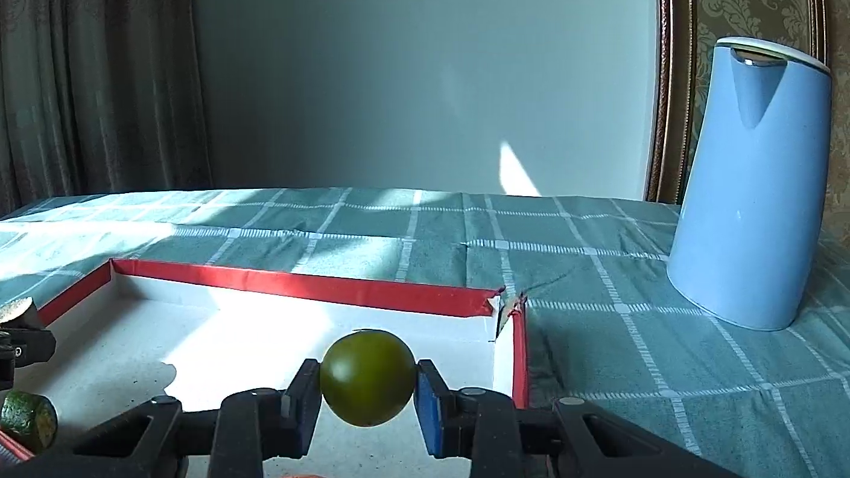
Query: If a scanner swept across the photo starting from its left edge, which would it reach first, the tall light-blue kettle or the green tomato @ 366,376?
[A] the green tomato
[B] the tall light-blue kettle
Result: [A]
Query: To separate the tall light-blue kettle from the green tomato @ 366,376 by inserting the gripper between them, on which side of the green tomato @ 366,376 does it enter in the image, right or left?
[A] left
[B] right
Result: [B]
Query: If the green tomato @ 366,376 and the tall light-blue kettle were slid sideways until both sat on one line of sight from the camera, which would be hidden behind the other, the tall light-blue kettle or the green tomato @ 366,376?
[A] the tall light-blue kettle
[B] the green tomato
Result: [A]
